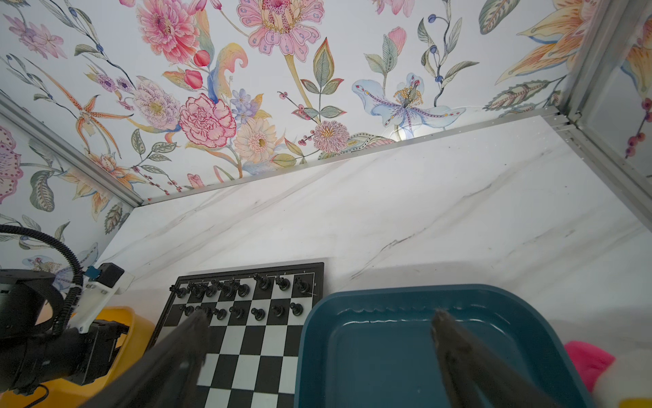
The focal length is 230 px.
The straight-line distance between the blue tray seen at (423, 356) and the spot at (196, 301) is 374 mm.
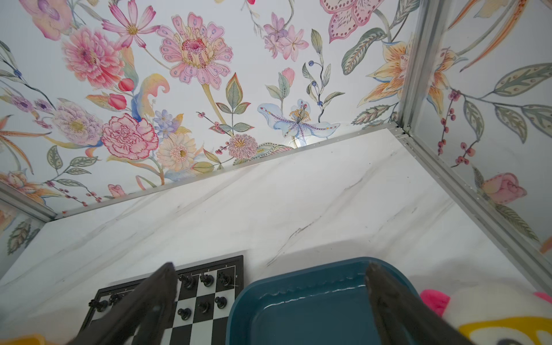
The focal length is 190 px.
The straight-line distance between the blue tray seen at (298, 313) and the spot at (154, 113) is 524 mm.
